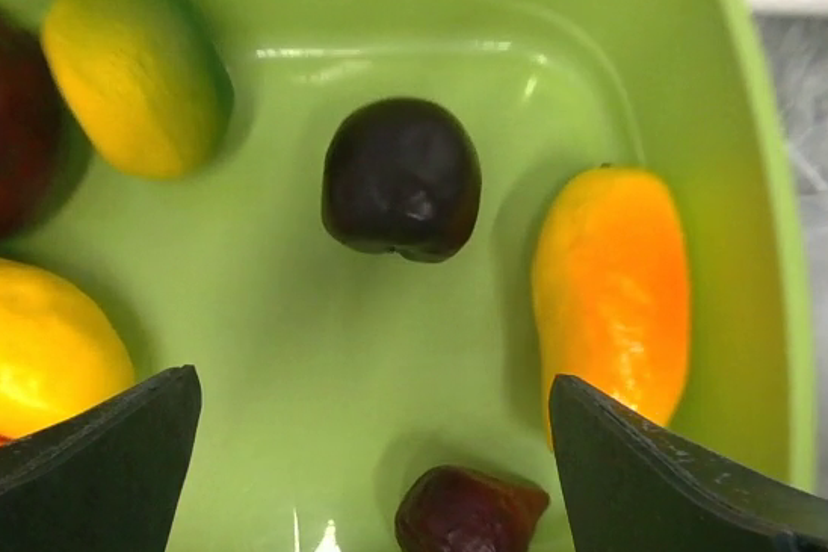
The lime green tray located at [582, 41] is the goal: which vertical direction on screen gets the dark maroon fruit located at [470, 513] there?
up
Which horizontal side of the lime green tray located at [582, 41] does the robot's hand occupy in the photo?
left
Which way do you shift the gripper sideways to widen the gap between it and the dark maroon fruit located at [470, 513]?
left
Does pushing the gripper 40 cm ahead make its fingertips overshoot the lime green tray located at [582, 41]?
Yes
